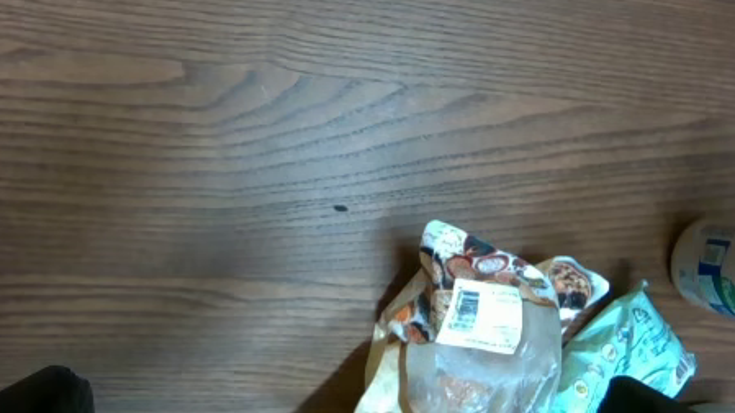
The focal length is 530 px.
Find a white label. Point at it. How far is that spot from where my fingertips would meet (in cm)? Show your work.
Where the fingertips would meet: at (335, 399), depth ≈ 9.5 cm
White label: at (482, 325), depth ≈ 29.3 cm
Ahead = object depth - fingertip depth = 29.3 - 9.5 = 19.8 cm
Right of the fingertips ≈ 7.9 cm
Down from the fingertips ≈ 2.9 cm
Distance = sqrt(ahead^2 + right^2 + down^2) = sqrt(19.8^2 + 7.9^2 + 2.9^2) = 21.5 cm
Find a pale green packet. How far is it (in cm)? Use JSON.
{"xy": [627, 343], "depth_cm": 34.9}
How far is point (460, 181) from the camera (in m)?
0.341
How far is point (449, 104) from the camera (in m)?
0.337
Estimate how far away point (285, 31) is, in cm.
31.3
